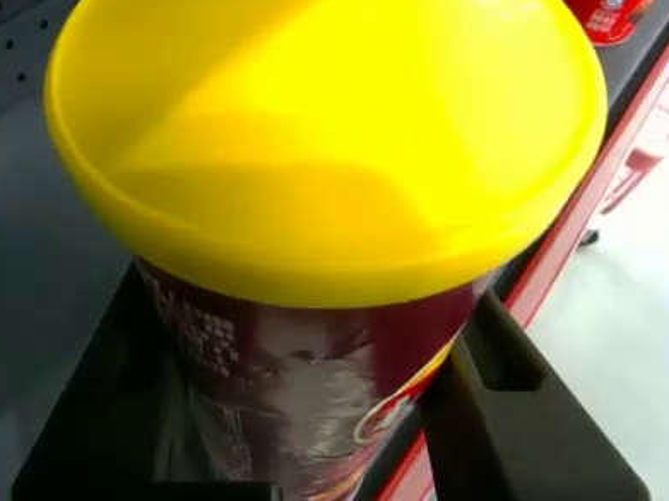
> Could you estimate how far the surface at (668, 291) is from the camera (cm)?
151.6cm
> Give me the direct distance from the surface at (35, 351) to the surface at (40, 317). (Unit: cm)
1.8cm
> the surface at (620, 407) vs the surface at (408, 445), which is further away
The surface at (620, 407)
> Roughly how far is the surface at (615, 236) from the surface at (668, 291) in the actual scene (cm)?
17.6cm
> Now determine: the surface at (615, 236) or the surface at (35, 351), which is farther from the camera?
The surface at (615, 236)
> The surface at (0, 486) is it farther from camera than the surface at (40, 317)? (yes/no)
No
